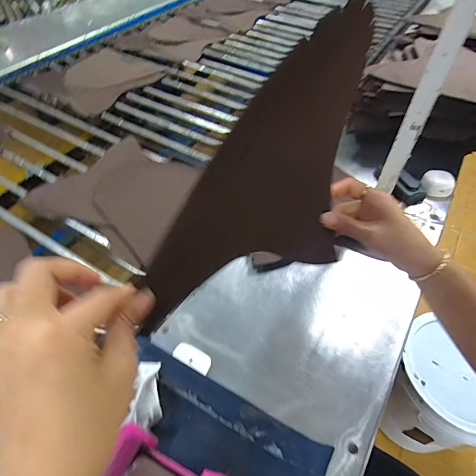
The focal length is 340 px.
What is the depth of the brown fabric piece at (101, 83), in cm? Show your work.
Endpoints: (20, 82), (164, 71)
True size ≈ 42.2 cm
Apparent size = sqrt((164 - 20)^2 + (82 - 71)^2) = 144 px
Depth = focal length * true size / apparent size = 340 * 42.2 / 144 = 99.6 cm
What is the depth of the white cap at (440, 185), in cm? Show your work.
Endpoints: (420, 183), (455, 183)
True size ≈ 6.8 cm
Apparent size = 455 - 420 = 35 px
Depth = focal length * true size / apparent size = 340 * 6.8 / 35 = 66.1 cm
